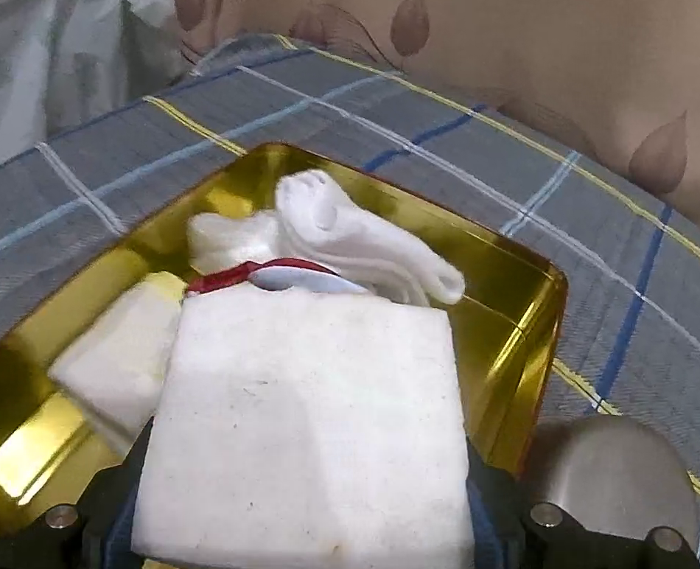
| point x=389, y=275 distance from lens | 184 millimeters. |
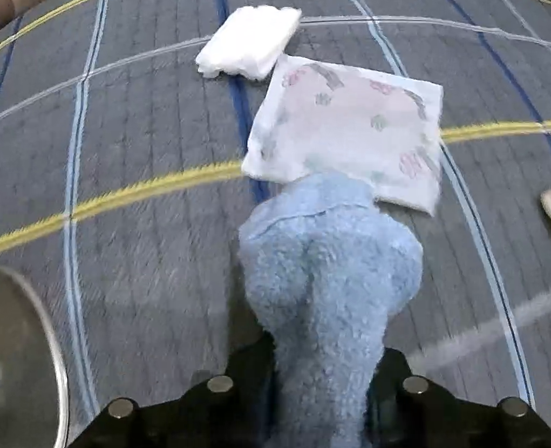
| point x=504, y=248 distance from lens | 146 millimeters. |
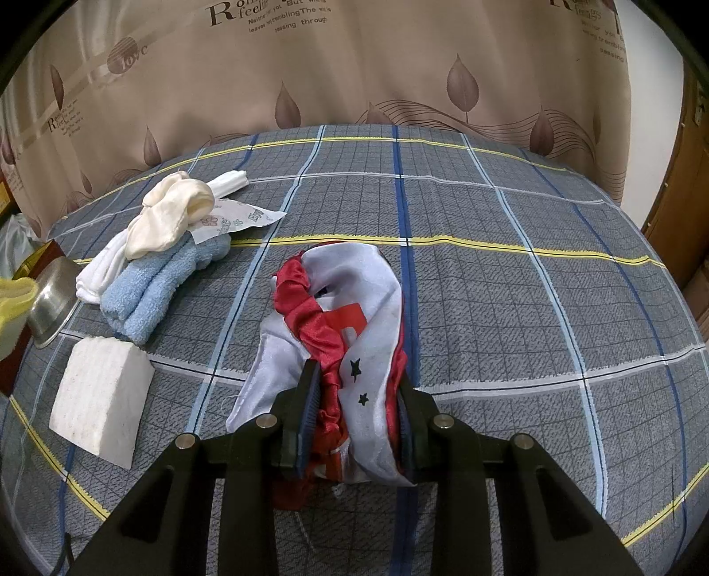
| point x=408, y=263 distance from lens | 176 millimeters. |
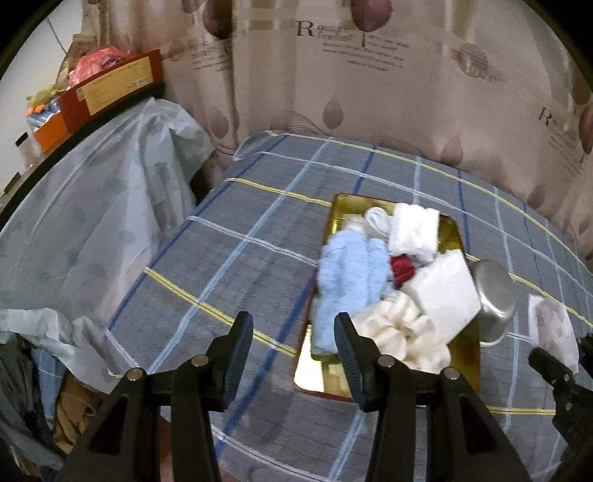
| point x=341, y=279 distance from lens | 188 millimeters. |
